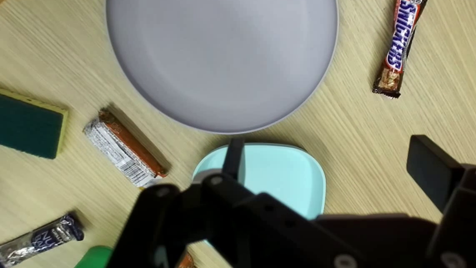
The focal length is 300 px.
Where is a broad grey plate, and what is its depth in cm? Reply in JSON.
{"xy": [233, 51], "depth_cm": 37.3}
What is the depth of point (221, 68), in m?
0.381
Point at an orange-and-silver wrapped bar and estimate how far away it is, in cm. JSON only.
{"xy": [125, 149], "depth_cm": 39.2}
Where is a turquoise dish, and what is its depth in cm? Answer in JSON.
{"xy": [287, 176], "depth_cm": 44.7}
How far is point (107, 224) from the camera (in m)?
0.468
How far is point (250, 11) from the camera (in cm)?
35.6
